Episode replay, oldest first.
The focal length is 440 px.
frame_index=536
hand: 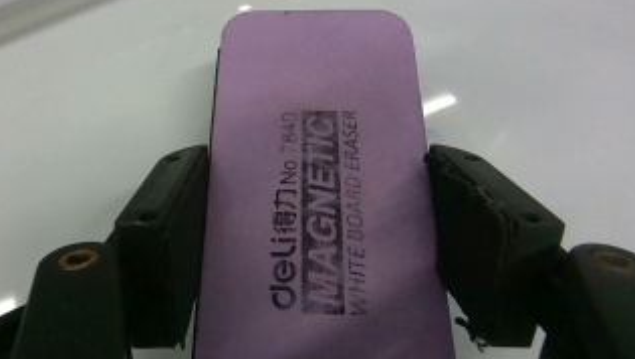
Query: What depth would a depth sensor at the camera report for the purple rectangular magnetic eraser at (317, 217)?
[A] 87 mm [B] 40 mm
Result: A
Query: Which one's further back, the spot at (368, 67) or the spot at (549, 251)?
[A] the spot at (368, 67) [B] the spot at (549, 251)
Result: A
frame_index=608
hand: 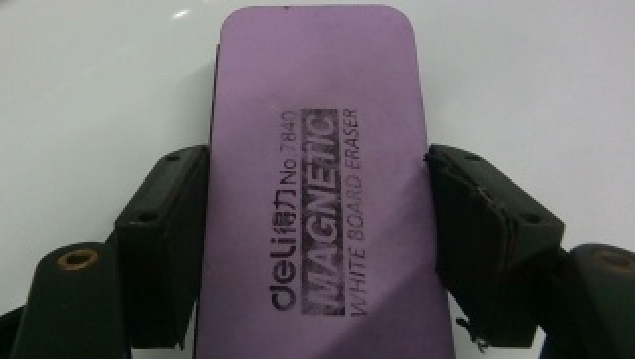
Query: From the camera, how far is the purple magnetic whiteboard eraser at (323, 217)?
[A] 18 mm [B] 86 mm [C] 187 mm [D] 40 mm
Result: B
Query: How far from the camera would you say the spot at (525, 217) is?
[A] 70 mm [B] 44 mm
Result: A
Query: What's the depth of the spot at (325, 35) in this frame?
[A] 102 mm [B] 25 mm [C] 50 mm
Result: A
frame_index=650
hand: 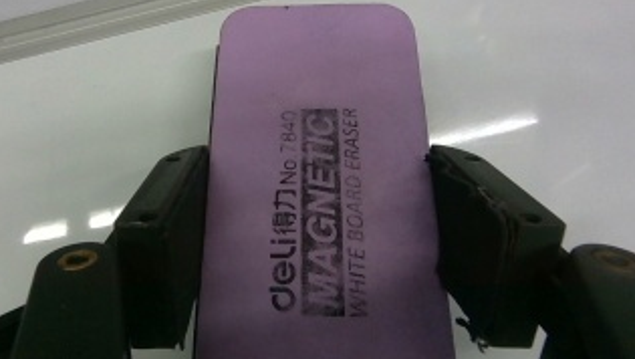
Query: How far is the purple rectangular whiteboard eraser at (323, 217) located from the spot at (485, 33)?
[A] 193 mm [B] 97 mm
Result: B
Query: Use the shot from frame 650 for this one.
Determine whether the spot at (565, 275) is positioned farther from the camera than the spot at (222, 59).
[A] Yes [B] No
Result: B
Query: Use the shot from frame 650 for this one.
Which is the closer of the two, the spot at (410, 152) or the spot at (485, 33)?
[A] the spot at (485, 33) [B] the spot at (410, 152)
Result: B
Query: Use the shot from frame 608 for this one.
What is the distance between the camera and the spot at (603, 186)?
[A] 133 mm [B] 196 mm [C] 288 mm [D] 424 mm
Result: A
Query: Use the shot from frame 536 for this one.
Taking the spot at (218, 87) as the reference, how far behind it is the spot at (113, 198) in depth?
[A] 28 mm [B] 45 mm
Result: A
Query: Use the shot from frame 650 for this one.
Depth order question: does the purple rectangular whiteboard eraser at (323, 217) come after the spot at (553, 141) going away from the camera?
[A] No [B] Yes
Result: A
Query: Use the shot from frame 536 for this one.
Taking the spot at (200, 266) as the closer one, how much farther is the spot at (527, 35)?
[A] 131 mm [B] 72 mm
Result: B
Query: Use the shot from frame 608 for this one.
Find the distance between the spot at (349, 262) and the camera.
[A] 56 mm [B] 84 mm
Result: B
